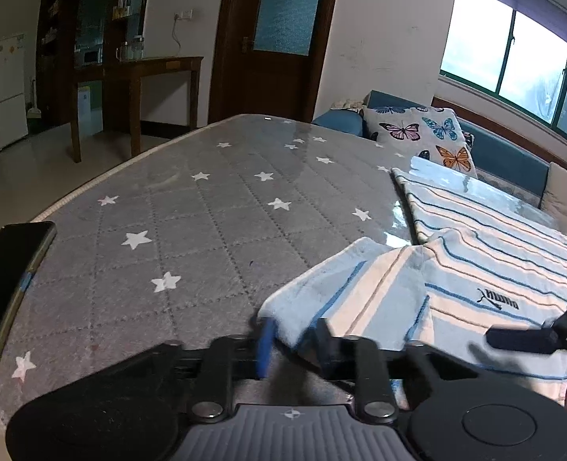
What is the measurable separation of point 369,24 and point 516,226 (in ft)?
5.865

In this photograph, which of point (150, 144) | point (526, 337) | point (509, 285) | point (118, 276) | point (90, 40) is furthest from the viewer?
point (90, 40)

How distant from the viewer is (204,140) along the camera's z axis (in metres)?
0.452

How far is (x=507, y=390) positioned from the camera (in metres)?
0.052

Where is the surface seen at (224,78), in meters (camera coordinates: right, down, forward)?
(-0.468, -1.204, 2.086)

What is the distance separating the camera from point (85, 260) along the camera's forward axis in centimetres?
19.6

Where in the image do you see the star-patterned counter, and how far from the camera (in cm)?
[153, 221], 25.0 cm

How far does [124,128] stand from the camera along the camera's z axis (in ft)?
8.111

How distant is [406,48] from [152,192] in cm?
194.3

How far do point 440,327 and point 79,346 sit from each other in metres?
0.237

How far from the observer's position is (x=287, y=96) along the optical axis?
2.097 metres

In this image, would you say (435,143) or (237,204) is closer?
(237,204)

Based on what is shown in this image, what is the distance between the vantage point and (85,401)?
0.171 feet

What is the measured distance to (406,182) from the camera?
384mm

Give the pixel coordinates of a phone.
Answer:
(2, 288)

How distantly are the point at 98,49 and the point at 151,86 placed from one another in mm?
1718

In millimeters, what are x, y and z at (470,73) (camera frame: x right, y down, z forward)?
(1590, -1408, 1910)

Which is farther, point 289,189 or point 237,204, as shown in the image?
point 289,189

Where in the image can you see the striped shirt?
(490, 260)

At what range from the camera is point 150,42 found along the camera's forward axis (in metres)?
1.988
